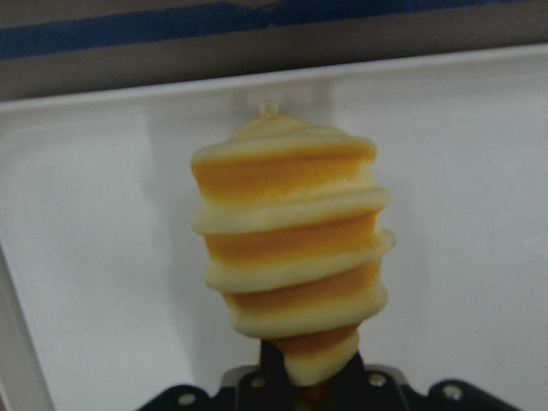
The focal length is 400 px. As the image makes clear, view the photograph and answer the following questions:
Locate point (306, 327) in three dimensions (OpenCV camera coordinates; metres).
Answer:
(0.009, 0.036, 0.116)

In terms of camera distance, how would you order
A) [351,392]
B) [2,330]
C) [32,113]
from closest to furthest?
[351,392]
[32,113]
[2,330]

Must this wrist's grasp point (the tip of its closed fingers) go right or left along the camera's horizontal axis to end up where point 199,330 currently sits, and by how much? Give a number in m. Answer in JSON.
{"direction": "left", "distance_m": 0.044}

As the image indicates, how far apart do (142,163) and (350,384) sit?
0.105 metres

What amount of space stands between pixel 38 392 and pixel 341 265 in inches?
5.97

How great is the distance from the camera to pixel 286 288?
0.116 metres

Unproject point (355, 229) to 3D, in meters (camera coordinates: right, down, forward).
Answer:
(0.024, 0.007, 0.119)

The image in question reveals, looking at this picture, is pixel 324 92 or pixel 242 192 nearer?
pixel 242 192

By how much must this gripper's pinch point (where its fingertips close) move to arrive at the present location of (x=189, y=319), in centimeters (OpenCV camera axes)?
(-4.8, -0.9, 0.9)

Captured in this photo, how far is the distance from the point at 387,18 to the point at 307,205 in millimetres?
77

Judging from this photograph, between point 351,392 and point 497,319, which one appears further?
point 497,319

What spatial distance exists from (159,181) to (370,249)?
8.3cm

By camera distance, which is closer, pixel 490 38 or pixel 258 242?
pixel 258 242

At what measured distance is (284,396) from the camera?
4.33 inches

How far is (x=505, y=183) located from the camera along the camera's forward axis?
0.510 feet

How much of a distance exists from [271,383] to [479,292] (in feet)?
0.345

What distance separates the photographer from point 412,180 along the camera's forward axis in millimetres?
154

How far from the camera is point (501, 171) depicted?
0.154 meters

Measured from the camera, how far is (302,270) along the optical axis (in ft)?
0.371

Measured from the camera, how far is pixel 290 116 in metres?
0.146

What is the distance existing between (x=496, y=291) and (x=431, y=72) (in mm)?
96

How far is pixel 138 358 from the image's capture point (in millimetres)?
174

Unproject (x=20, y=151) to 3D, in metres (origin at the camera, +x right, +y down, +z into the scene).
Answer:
(-0.095, -0.020, 0.148)

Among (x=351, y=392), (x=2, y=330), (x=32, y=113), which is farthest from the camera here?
(x=2, y=330)

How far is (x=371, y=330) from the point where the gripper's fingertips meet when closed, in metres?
0.032

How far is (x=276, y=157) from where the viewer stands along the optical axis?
11.1 cm
